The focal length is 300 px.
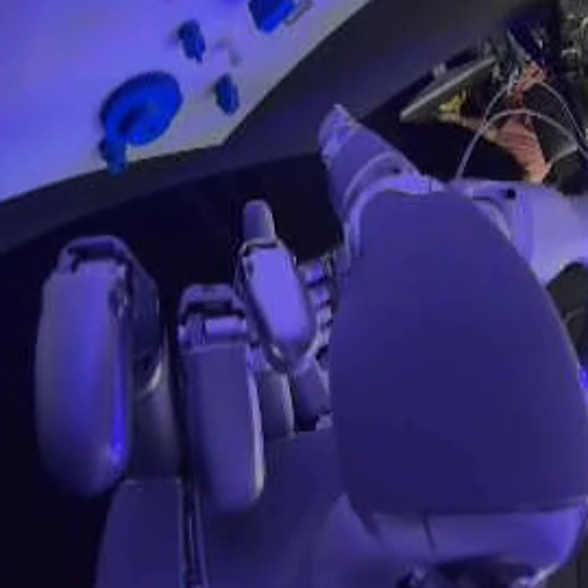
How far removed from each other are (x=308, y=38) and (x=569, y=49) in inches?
19.02

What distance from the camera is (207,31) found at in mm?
156

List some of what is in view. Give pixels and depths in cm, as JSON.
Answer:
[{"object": "gear", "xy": [140, 112], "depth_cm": 17.5}]

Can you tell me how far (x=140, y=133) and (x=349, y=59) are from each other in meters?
0.246

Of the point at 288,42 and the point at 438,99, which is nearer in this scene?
the point at 288,42

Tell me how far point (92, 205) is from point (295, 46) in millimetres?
255

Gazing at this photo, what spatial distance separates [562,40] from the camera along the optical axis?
0.912 ft

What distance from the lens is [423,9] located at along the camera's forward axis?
23.7cm

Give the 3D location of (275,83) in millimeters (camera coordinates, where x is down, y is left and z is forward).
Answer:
(-174, 24, 276)

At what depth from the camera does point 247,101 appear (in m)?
0.283

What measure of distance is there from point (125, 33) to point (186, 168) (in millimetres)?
252

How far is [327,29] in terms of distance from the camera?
0.707 ft

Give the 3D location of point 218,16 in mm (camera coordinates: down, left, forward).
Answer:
(-130, 50, 143)

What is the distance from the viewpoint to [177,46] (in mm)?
156

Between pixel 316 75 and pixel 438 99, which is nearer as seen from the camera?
pixel 316 75

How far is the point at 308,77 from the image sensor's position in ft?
0.975

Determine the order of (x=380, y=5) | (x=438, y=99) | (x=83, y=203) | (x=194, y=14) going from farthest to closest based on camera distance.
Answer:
(x=438, y=99) → (x=83, y=203) → (x=380, y=5) → (x=194, y=14)

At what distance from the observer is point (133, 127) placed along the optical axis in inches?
7.11
